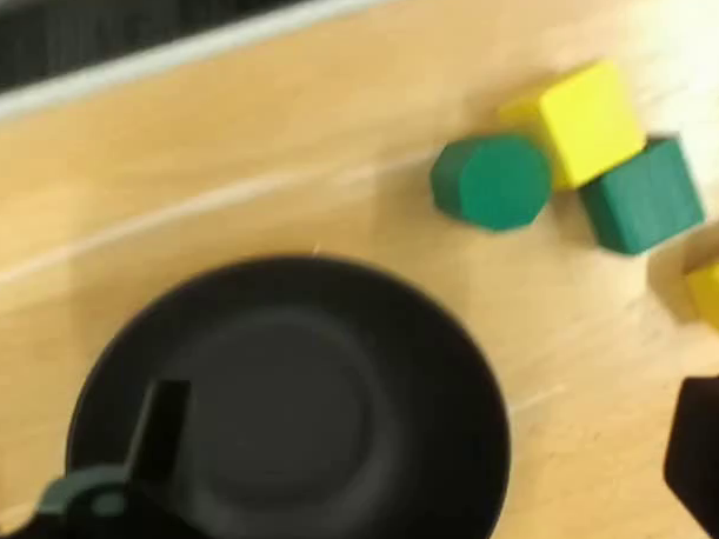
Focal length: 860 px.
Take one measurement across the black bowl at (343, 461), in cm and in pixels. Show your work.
Actual size ≈ 16.2 cm
Edge pixels: (126, 326), (503, 498)
Apparent size = √((503 − 126)² + (498 − 326)²) = 414 px
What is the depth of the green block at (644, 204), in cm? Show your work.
Actual size ≈ 3.7 cm
Edge pixels: (624, 163), (662, 240)
Apparent size = √((662 − 624)² + (240 − 163)²) = 86 px
Depth = focal length × actual size / apparent size = 860 × 3.7 / 86 = 37.0 cm
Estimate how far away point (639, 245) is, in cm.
36.2
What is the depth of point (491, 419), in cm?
34.1
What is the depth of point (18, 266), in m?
0.357
